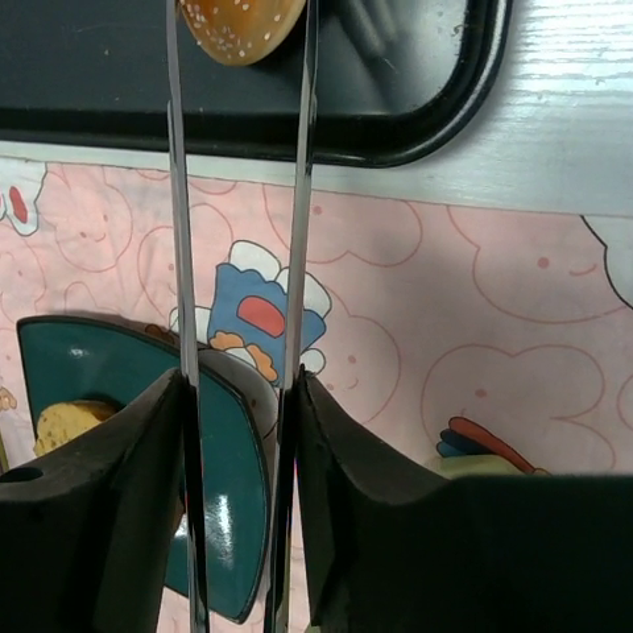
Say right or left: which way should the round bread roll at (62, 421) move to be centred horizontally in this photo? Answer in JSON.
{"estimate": "right"}
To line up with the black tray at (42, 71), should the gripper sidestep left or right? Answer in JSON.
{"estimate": "left"}
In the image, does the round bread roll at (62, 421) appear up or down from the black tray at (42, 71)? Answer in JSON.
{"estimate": "down"}
